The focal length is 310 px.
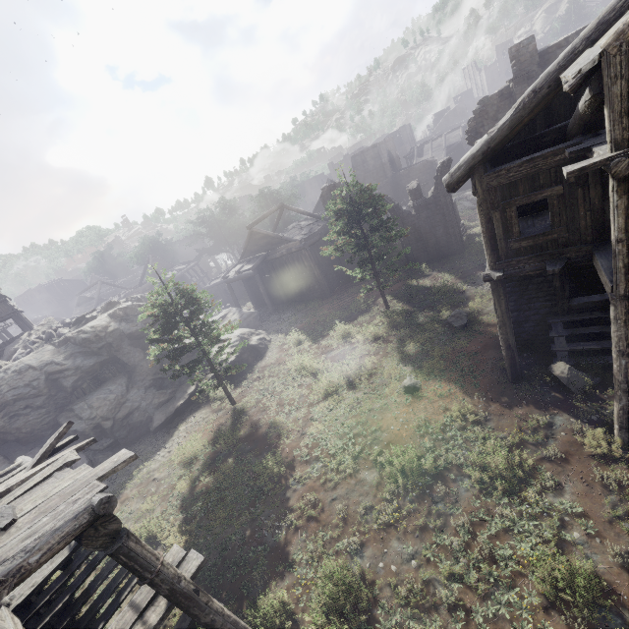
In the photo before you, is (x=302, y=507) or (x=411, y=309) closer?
(x=302, y=507)

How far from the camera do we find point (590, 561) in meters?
6.27

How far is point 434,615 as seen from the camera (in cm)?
655

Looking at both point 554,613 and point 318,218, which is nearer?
point 554,613

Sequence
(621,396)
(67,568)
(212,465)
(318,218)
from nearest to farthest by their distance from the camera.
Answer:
(621,396)
(67,568)
(212,465)
(318,218)

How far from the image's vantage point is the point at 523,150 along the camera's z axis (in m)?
9.67

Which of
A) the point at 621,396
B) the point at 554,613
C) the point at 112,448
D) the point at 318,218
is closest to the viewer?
the point at 554,613

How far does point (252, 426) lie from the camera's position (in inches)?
591

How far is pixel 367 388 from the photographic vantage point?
46.4ft

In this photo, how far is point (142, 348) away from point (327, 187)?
60.6ft

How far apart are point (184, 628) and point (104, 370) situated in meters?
15.9

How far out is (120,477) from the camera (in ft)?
49.8

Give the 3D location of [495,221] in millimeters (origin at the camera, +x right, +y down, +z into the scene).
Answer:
(5270, -2699, 9141)

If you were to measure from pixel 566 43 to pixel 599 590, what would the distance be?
80.0ft

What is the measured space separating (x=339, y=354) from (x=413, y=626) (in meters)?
12.3

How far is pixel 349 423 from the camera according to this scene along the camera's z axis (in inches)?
495

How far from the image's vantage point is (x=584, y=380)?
33.1 feet

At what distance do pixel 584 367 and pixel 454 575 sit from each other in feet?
26.7

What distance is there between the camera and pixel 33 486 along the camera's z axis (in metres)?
6.13

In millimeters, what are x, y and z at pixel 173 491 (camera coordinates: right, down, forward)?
(-5816, 7315, 12969)

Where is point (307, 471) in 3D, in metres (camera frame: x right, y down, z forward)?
(-0.27, 5.66, 11.35)

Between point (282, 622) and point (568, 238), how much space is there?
39.9 feet

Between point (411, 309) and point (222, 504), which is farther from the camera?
point (411, 309)
